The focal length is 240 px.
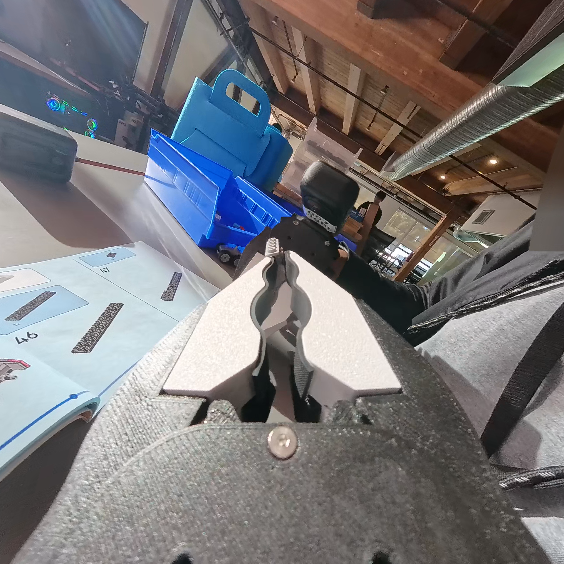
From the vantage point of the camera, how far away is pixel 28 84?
211.9cm

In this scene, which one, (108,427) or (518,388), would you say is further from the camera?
(518,388)

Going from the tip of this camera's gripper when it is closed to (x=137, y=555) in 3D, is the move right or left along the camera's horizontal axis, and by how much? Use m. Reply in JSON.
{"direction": "left", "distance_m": 0.023}

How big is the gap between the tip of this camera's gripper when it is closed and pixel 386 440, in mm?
116

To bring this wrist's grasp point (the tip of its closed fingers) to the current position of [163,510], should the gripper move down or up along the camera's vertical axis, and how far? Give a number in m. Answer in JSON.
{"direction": "down", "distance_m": 0.056}

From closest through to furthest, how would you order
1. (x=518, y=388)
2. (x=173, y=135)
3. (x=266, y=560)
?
(x=266, y=560)
(x=518, y=388)
(x=173, y=135)

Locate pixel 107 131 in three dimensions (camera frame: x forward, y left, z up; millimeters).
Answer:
(3134, 2316, 1997)

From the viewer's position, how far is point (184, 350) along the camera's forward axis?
0.247 feet

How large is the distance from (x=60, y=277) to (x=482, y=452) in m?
0.270

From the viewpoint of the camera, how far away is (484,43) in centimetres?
275.0

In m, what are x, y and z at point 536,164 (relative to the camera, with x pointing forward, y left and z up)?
(3.032, -3.262, 1.500)

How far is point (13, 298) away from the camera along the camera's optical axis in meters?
0.158

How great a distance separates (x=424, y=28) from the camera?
2.920m

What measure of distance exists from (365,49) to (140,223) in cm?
425.8

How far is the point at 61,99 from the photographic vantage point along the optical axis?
2.454 metres

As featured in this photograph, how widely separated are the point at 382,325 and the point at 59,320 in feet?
0.670

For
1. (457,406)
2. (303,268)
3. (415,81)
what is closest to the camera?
(457,406)

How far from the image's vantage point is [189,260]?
338 millimetres

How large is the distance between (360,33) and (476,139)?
2.019 m

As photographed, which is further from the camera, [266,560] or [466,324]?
[466,324]

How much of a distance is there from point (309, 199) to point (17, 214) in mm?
279

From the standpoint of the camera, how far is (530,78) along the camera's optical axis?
167.5cm

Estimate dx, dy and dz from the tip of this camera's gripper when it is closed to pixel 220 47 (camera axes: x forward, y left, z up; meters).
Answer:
(4.805, 1.283, 4.904)

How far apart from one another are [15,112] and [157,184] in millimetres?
212

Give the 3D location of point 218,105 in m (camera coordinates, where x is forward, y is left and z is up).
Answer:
(0.688, 0.185, 0.513)

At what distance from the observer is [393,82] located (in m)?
3.227
